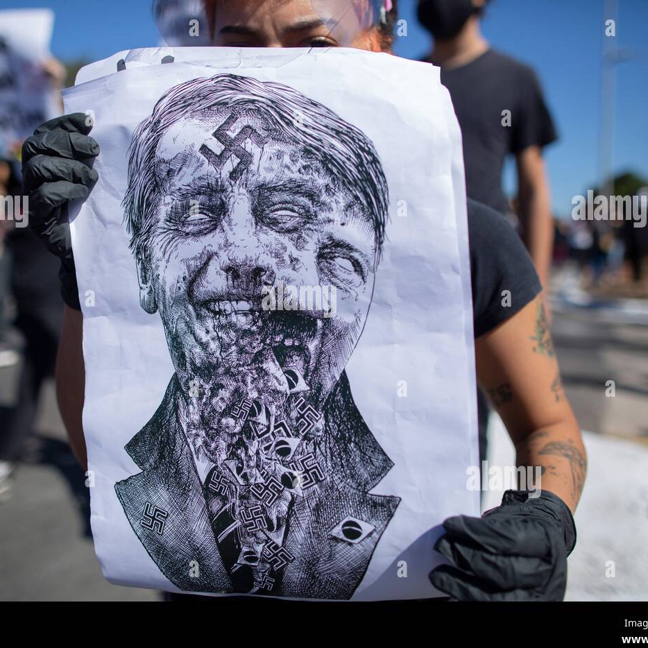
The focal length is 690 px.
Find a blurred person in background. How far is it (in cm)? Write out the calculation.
Location: (28, 321)
Opposite edges: (6, 498), (53, 57)
Size in the image = sqrt((53 - 6)^2 + (498 - 57)^2) = 443 px
True size: about 148.2 cm
Depth = focal length * true size / size in the image = 690 * 148.2 / 443 = 230.8 cm
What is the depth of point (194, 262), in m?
0.74
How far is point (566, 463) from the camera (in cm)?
79.7
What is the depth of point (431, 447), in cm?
70.5
